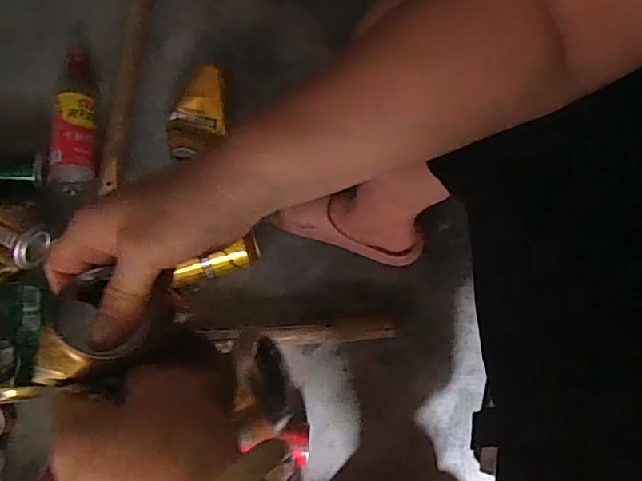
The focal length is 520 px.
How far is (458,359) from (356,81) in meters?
0.585

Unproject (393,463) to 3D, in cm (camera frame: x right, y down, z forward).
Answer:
(10.0, 30.7, 71.2)

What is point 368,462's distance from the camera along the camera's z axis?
0.712 meters

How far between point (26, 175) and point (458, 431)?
731 millimetres

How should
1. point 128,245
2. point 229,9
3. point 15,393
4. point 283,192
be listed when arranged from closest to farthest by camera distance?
point 128,245
point 283,192
point 15,393
point 229,9

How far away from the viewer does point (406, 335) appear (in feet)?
2.503

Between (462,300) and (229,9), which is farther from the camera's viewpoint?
(229,9)

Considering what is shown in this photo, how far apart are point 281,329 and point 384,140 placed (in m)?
0.484

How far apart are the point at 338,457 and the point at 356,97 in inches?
22.97

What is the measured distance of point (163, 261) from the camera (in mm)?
259

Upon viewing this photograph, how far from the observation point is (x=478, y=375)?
747 millimetres

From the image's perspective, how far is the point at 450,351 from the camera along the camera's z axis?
758 mm

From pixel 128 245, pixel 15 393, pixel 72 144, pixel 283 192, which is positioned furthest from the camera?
pixel 72 144

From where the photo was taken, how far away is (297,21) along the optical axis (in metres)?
0.942

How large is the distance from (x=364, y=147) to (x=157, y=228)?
0.370 ft

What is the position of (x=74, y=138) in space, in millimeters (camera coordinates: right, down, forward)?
(-370, -153, 778)

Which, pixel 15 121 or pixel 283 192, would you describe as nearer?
pixel 283 192

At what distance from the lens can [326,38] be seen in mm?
962

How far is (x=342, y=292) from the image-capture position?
788 mm

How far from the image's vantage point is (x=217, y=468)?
0.214 meters

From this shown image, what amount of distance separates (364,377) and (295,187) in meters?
0.526

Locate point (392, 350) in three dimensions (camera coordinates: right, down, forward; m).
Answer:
(0.106, 0.161, 0.758)

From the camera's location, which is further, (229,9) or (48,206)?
(229,9)
